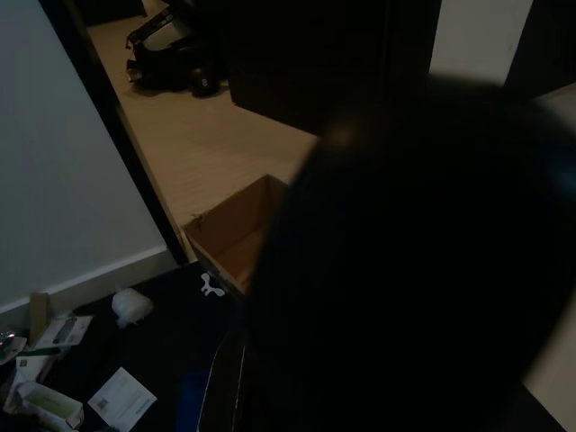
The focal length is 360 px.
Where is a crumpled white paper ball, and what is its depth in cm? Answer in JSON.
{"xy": [131, 304], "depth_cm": 86.9}
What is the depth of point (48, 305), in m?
0.901
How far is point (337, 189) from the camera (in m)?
0.099
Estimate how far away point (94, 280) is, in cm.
93.0
